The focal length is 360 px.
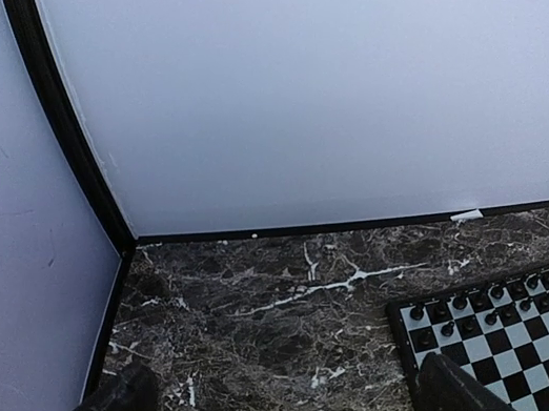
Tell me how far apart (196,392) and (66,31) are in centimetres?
48.0

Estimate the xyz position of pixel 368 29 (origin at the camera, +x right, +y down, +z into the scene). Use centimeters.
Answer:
(11.1, -20.7, 38.2)

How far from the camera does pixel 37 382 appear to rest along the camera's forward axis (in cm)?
33.3

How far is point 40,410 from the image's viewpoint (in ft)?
1.057

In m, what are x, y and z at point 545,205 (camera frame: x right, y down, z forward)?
(0.497, 0.005, 0.534)

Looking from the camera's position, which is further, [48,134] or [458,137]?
[458,137]

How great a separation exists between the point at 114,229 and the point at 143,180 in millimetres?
117

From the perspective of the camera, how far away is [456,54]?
396 millimetres

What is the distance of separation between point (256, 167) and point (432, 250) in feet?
0.959

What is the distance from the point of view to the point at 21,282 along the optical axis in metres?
0.353

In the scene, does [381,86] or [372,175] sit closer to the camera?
[381,86]

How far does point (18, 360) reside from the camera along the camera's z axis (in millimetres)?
314

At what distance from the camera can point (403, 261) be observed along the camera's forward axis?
1.646 feet

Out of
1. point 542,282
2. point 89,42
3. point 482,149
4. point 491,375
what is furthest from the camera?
point 482,149

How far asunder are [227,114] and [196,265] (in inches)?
9.19

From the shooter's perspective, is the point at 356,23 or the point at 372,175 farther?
the point at 372,175

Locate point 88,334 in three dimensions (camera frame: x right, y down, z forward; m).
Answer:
(-0.275, 0.194, 0.466)

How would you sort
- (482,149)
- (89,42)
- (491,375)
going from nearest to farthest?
(491,375)
(89,42)
(482,149)

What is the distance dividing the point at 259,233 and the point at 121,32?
0.364m

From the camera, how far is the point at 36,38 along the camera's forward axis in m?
0.356

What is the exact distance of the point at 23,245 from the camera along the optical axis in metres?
0.367

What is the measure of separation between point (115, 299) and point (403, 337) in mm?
419

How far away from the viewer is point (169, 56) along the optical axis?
40.5 centimetres
